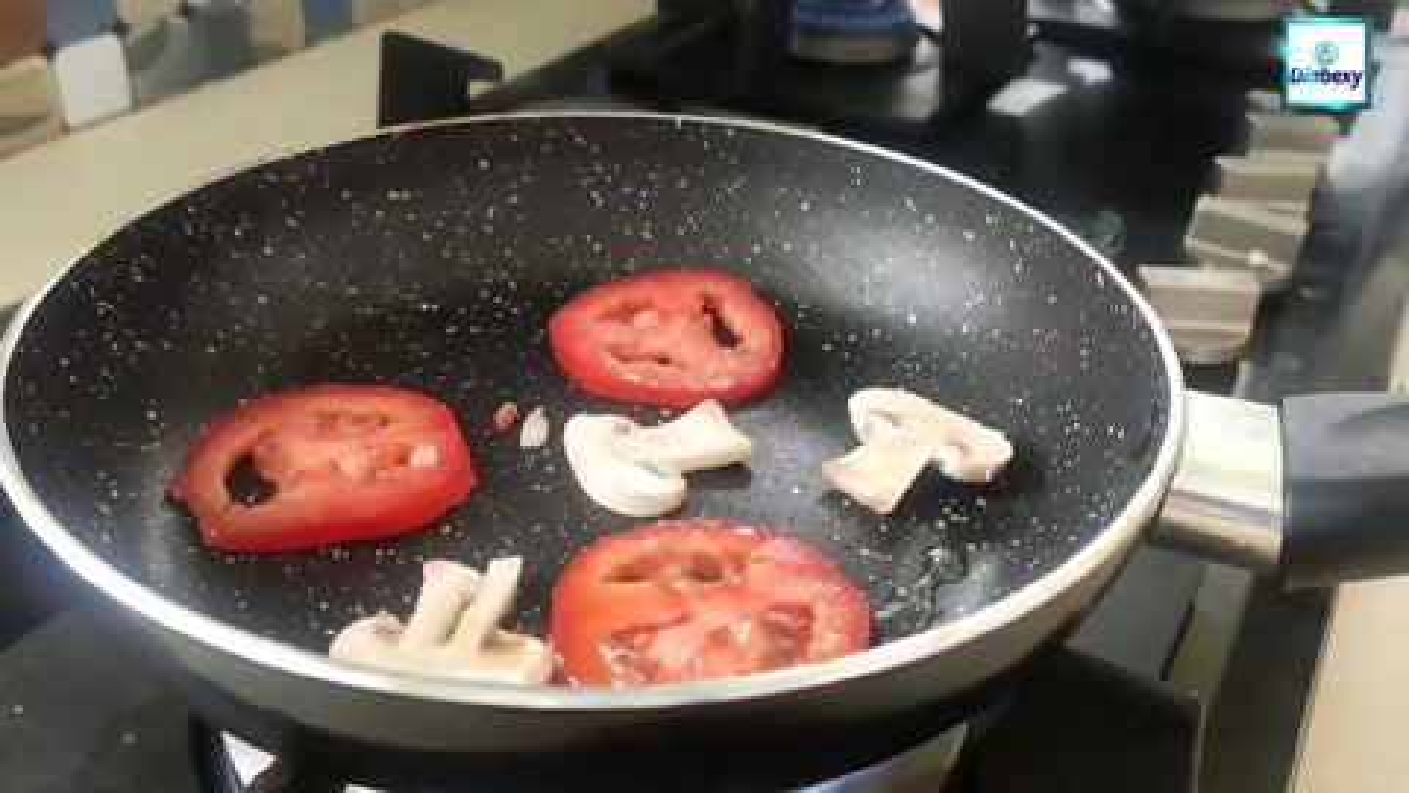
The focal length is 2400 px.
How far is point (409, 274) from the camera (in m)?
0.576
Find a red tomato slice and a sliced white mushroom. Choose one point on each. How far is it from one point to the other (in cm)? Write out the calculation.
Red tomato slice: at (700, 606), depth ~ 46.1 cm
Sliced white mushroom: at (453, 629), depth ~ 46.7 cm
Gap across the image ~ 4.8 cm
Depth gap = 46.7 - 46.1 = 0.6 cm
Total distance = sqrt(gap across the image**2 + depth gap**2) = sqrt(4.8**2 + 0.6**2) = 4.8 cm
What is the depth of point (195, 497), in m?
0.499
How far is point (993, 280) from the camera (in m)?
0.549
